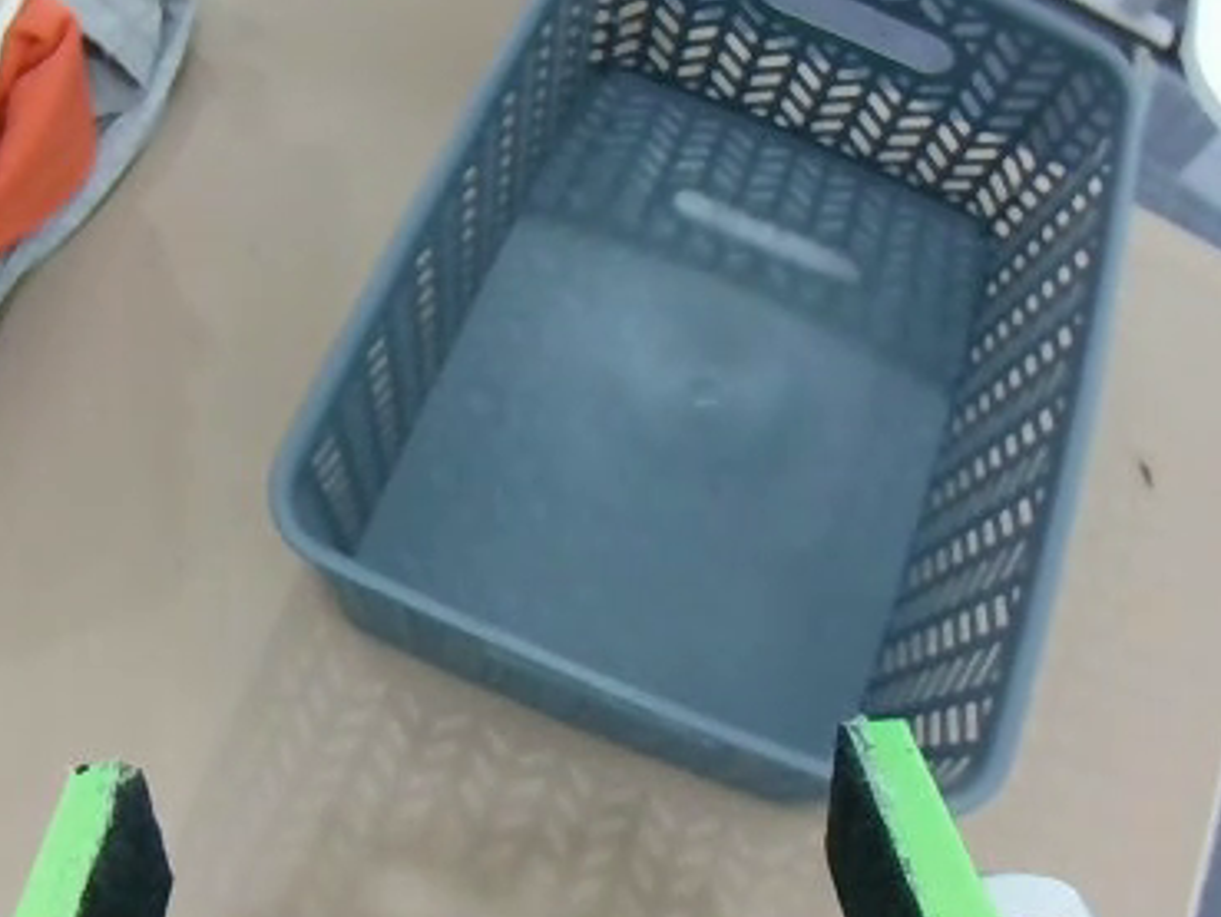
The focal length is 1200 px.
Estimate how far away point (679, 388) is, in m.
0.477
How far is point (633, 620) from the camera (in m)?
0.443
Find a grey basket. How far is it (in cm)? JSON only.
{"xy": [689, 438], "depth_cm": 47.0}
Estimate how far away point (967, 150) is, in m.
0.489
